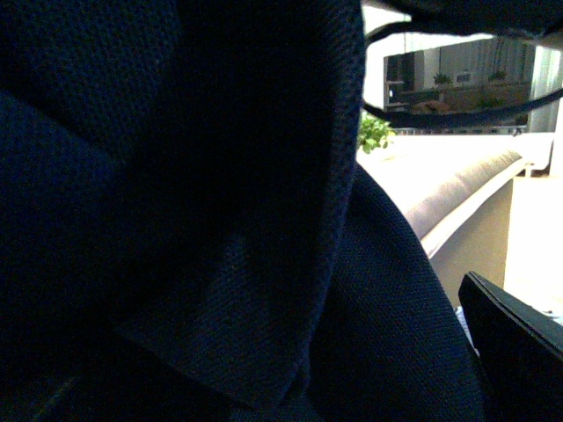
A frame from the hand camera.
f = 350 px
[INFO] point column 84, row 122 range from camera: 5.7 cm
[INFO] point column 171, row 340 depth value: 6.3 cm
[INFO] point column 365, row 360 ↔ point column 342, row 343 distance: 0.6 cm
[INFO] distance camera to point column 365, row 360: 7.5 cm
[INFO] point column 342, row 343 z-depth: 7.6 cm
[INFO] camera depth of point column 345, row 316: 7.4 cm
